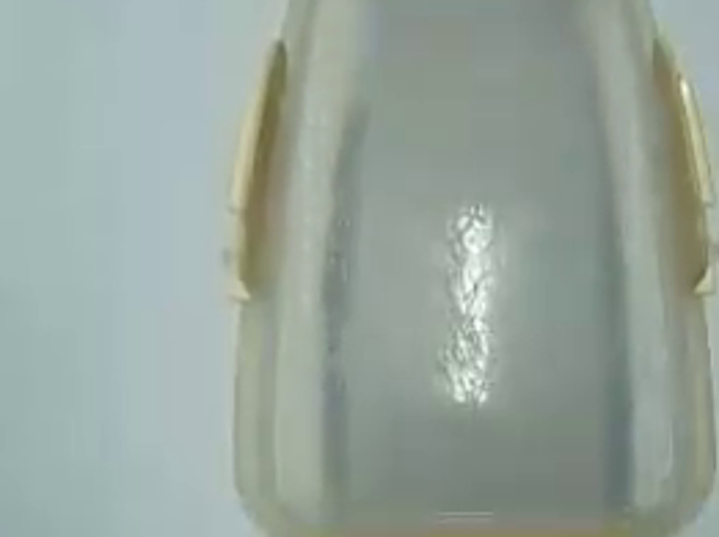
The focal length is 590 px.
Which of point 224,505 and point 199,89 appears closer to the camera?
point 224,505

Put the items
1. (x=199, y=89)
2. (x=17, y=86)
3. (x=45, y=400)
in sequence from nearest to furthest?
1. (x=45, y=400)
2. (x=199, y=89)
3. (x=17, y=86)

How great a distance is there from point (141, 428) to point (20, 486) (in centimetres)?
8.2

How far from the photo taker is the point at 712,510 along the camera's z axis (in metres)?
0.172

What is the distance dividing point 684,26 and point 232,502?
0.291 meters

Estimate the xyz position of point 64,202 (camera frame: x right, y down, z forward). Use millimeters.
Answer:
(-150, -33, 266)

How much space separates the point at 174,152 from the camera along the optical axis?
25.9cm

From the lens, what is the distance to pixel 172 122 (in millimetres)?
265

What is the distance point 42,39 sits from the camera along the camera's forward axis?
31.1 cm

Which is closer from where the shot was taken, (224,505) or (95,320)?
(224,505)

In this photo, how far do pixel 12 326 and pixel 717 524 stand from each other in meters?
0.322

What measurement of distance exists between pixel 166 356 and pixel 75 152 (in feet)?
0.406

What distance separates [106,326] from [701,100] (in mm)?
281

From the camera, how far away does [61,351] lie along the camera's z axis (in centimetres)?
24.3

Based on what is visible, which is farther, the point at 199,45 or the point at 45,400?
the point at 199,45

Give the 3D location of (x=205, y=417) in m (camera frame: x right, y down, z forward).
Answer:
(-0.063, 0.057, 0.220)

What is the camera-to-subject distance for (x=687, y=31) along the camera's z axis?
0.761 feet

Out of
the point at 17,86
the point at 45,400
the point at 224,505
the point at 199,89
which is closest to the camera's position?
the point at 224,505

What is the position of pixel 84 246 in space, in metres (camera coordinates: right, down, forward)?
(-0.132, -0.011, 0.255)

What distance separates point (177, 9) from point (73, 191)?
0.111 metres

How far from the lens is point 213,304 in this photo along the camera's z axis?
233 mm

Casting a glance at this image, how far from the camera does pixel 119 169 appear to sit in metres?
0.263

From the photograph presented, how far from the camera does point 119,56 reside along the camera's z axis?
0.288 meters
